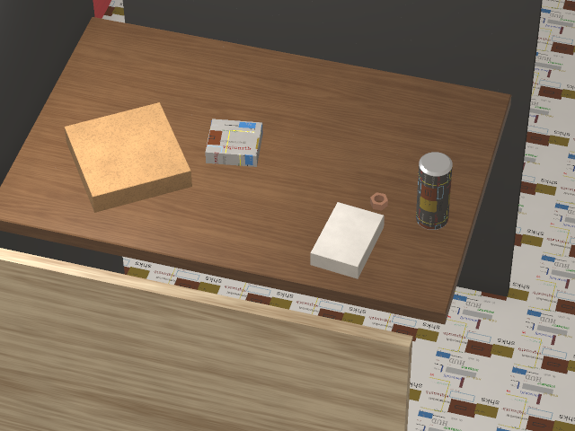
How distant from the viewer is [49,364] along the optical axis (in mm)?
2734

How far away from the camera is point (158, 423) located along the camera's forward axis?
2765mm

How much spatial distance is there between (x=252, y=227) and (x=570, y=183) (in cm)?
130.7

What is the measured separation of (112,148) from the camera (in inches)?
123.00

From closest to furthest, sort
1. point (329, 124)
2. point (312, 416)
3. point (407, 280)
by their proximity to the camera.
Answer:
point (312, 416), point (407, 280), point (329, 124)

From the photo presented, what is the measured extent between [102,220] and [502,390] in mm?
1077

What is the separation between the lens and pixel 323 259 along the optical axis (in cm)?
297.3

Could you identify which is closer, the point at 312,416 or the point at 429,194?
the point at 312,416

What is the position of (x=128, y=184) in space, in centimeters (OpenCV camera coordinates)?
(-25.9, -5.1, 306.8)

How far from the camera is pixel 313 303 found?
3936 millimetres

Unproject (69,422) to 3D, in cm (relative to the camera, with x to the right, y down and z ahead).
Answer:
(-32.9, 31.3, 283.1)

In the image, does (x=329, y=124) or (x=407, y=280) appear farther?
(x=329, y=124)

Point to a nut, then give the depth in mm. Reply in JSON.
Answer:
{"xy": [378, 197], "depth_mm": 3085}

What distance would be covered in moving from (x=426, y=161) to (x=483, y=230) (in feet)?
2.877

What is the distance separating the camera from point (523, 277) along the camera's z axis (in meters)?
3.977

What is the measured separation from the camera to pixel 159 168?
3.092 meters

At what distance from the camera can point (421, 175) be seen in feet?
9.721

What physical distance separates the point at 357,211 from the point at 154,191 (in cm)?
33.9
